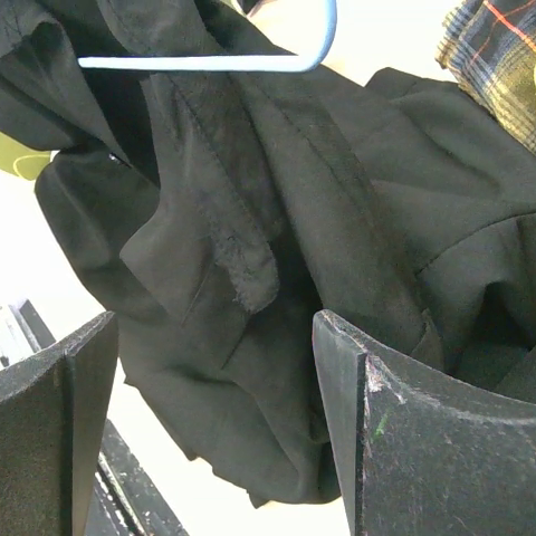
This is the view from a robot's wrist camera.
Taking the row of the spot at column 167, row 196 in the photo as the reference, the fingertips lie below it.
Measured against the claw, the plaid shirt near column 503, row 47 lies right.
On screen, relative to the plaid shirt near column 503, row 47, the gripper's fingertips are lower.
